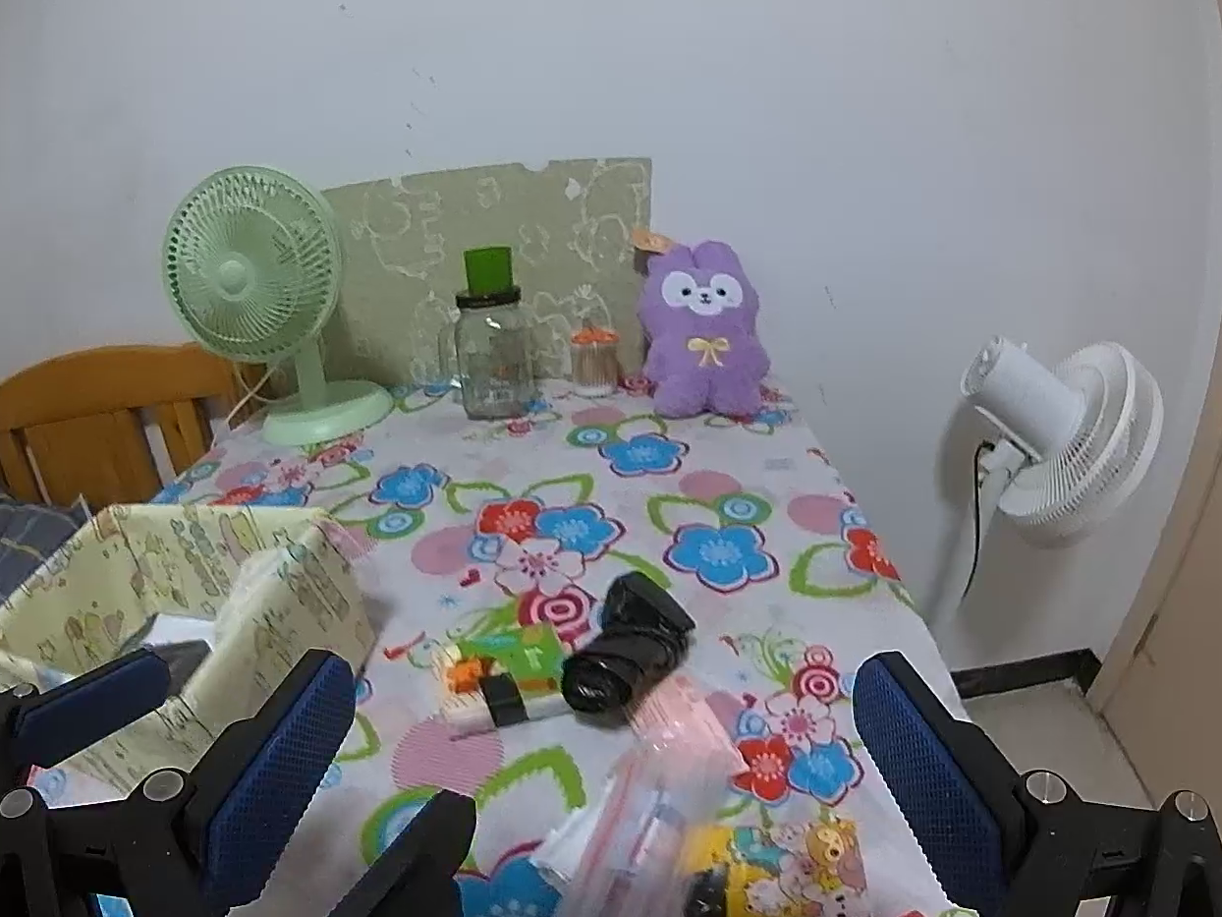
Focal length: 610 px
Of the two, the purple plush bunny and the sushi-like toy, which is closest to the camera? The sushi-like toy is closest.
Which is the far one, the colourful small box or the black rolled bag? Farther: the black rolled bag
